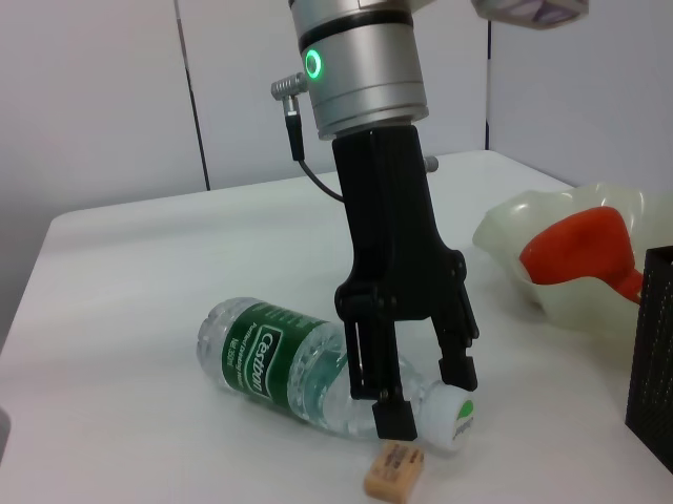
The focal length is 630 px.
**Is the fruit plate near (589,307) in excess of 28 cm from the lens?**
yes

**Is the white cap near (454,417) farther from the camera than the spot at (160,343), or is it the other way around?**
the spot at (160,343)

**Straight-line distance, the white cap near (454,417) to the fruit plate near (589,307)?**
16 cm

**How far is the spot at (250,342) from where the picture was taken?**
38 cm

